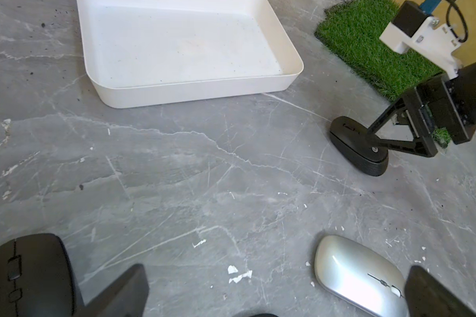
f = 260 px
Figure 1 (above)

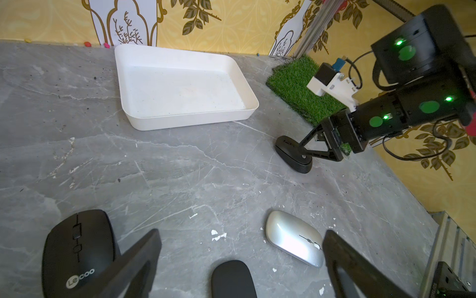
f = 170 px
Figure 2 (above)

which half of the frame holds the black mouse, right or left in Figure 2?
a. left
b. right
a
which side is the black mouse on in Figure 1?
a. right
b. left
b
